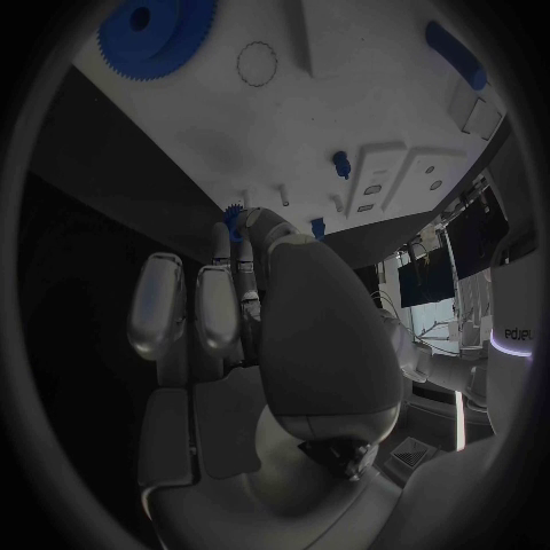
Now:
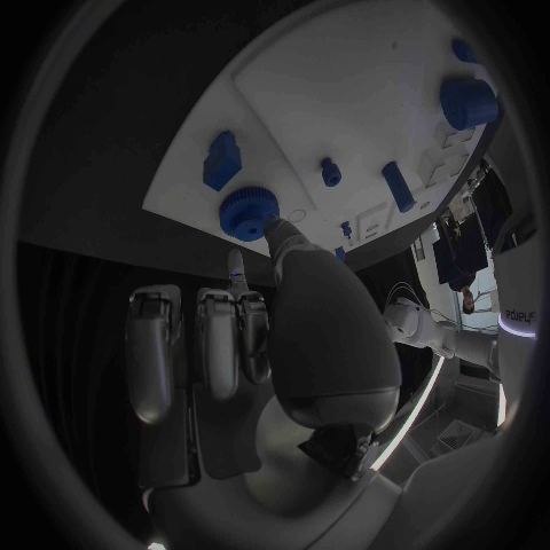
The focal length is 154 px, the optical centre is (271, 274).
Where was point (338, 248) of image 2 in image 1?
[316, 217]
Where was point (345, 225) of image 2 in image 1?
[341, 155]
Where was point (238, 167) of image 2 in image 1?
moved
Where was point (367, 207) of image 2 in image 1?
[378, 136]
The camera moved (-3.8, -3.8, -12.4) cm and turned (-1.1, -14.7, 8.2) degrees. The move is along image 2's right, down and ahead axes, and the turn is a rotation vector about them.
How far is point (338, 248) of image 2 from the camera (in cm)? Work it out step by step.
Match in image 1: (316, 217)
Lens distortion: too large to triangulate
Depth ≈ 31.8 cm
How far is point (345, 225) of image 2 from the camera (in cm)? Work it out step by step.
Match in image 1: (341, 155)
Lens distortion: too large to triangulate
Depth ≈ 22.1 cm
